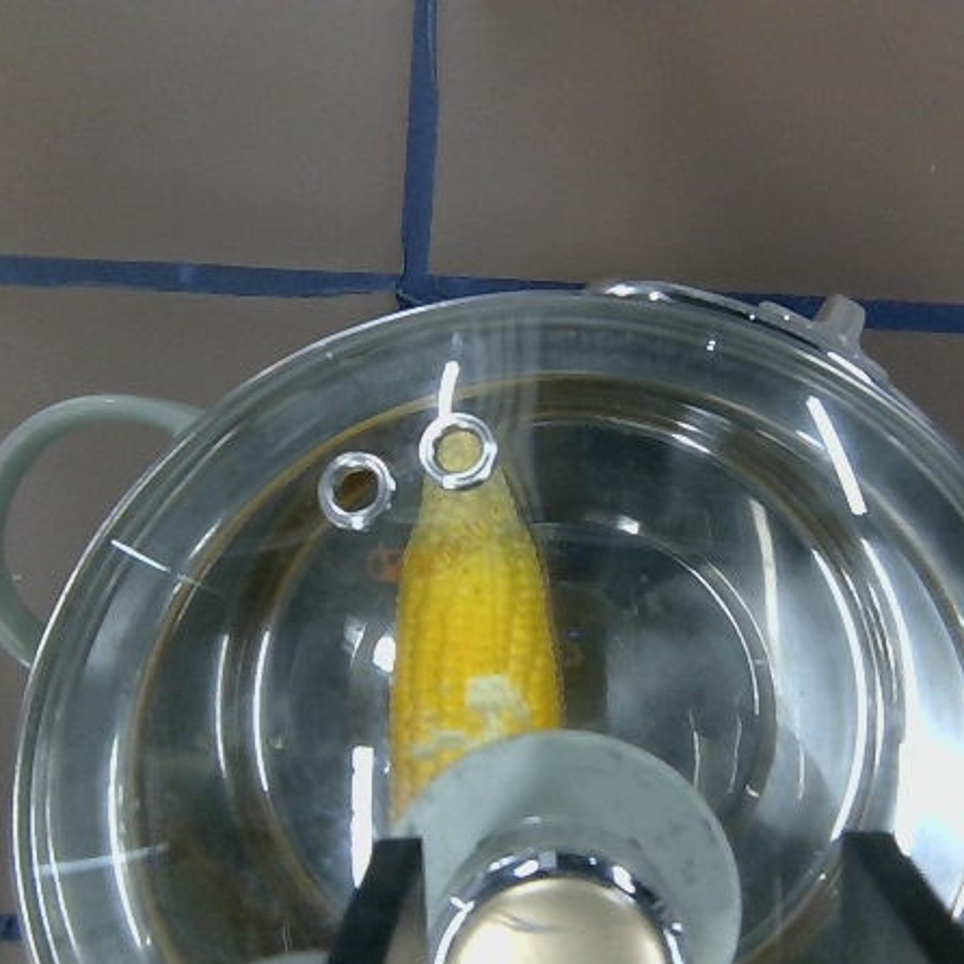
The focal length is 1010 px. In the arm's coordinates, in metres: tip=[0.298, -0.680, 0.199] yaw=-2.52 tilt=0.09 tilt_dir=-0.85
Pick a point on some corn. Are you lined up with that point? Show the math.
Corn: at (476, 679)
Spot straight below the gripper: (626, 863)
Error right in the picture ≈ -0.034 m
Error up in the picture ≈ 0.014 m
Picture right, in the arm's axes = (cos(yaw), sin(yaw)) = (cos(-2.52), sin(-2.52)) = (-0.813, -0.582)
Picture up, in the arm's axes = (-sin(yaw), cos(yaw)) = (0.582, -0.813)
Move = error right · picture right + error up · picture up = -0.034 · (-0.813, -0.582) + 0.014 · (0.582, -0.813) = (0.036, 0.008) m
Target = tip + move = (0.298, -0.680) + (0.036, 0.008) = (0.334, -0.672) m
Length of the move = √(0.036² + 0.008²) = 0.037 m
Lined up (within 0.02 m)? 0.037 ≥ 0.02, so no
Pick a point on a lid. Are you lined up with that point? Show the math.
Lid: at (480, 452)
Spot straight below the gripper: (626, 863)
Error right in the picture ≈ -0.030 m
Error up in the picture ≈ 0.073 m
Picture right, in the arm's axes = (cos(yaw), sin(yaw)) = (cos(-2.52), sin(-2.52)) = (-0.813, -0.582)
Picture up, in the arm's axes = (-sin(yaw), cos(yaw)) = (0.582, -0.813)
Move = error right · picture right + error up · picture up = -0.030 · (-0.813, -0.582) + 0.073 · (0.582, -0.813) = (0.067, -0.042) m
Target = tip + move = (0.298, -0.680) + (0.067, -0.042) = (0.365, -0.722) m
Length of the move = √(0.067² + (-0.042)²) = 0.079 m
Lined up (within 0.02 m)? 0.079 ≥ 0.02, so no
